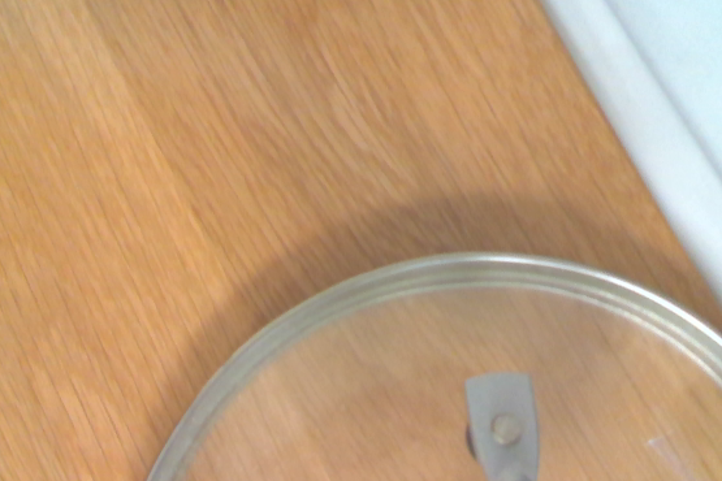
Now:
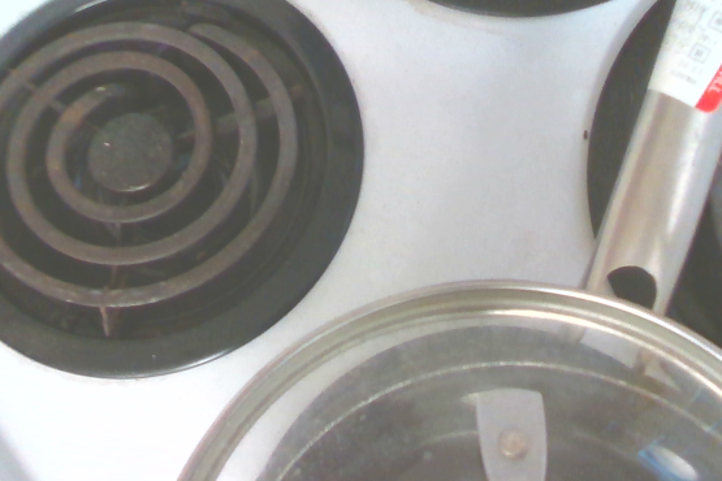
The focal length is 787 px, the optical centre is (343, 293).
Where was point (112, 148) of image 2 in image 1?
out of view
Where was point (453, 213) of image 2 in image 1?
out of view
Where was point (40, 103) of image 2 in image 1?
out of view
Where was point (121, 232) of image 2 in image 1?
out of view
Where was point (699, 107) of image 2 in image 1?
out of view
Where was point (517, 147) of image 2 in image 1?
out of view
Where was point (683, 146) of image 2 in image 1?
out of view
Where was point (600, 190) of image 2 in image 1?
out of view
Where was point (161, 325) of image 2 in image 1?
out of view
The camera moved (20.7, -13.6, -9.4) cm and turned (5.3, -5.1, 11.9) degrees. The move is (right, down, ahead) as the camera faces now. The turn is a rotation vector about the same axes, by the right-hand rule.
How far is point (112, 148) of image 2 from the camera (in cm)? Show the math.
Match in image 1: out of view, so can't triangulate
Depth by eye: about 33.4 cm
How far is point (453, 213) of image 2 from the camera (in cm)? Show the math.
Match in image 1: out of view, so can't triangulate
Depth by eye: about 32.1 cm
